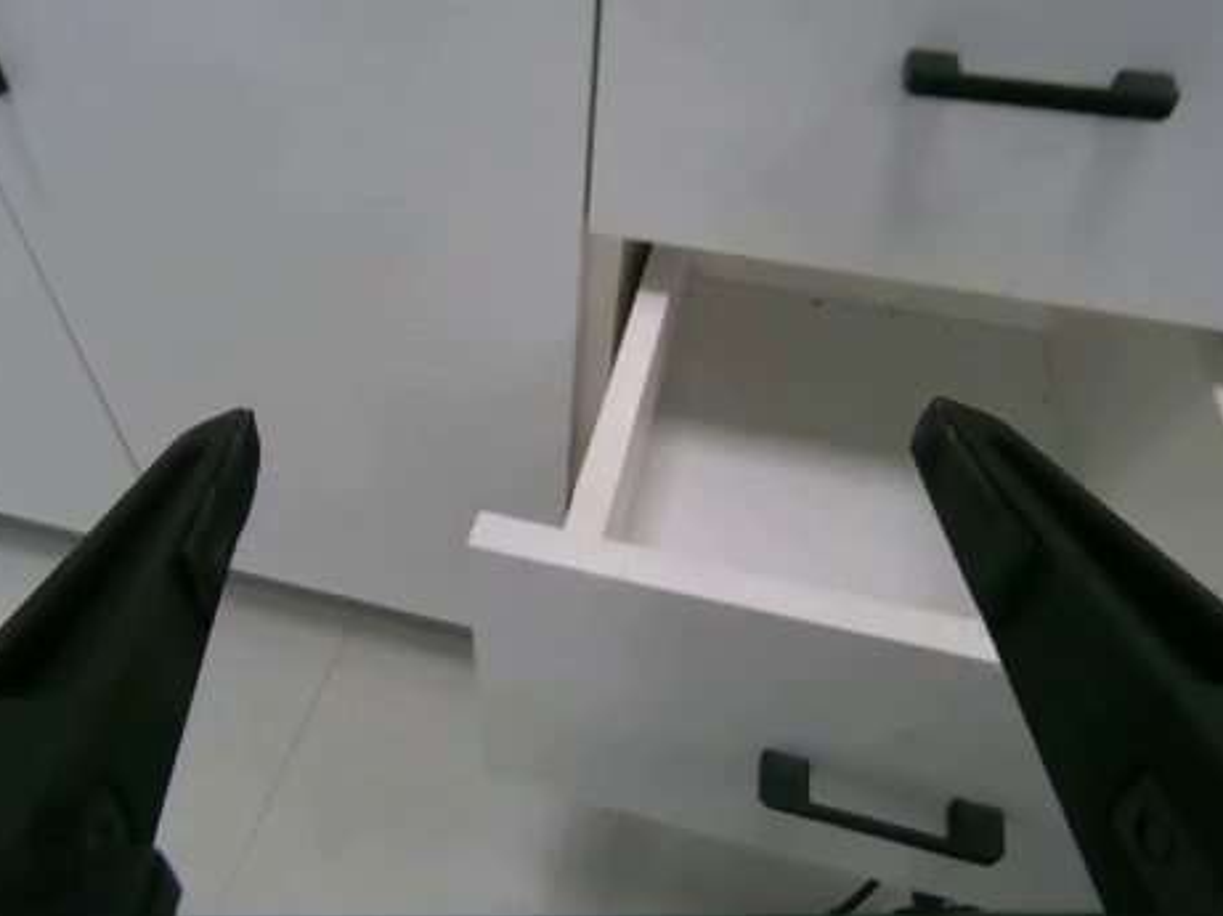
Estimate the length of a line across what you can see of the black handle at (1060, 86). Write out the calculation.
Actual size: about 10.8 cm
Edges: (902, 71), (1177, 98)
Size in the image = sqrt((1177 - 902)^2 + (98 - 71)^2) = 276 px
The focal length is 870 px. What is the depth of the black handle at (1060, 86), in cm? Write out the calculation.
Depth = focal length * actual size / size in the image = 870 * 10.8 / 276 = 34.0 cm
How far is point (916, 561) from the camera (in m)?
0.55
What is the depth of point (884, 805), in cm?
40.3
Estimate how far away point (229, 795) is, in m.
0.80
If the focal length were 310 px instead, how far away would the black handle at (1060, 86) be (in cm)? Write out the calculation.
Depth = focal length * actual size / size in the image = 310 * 10.8 / 276 = 12.1 cm
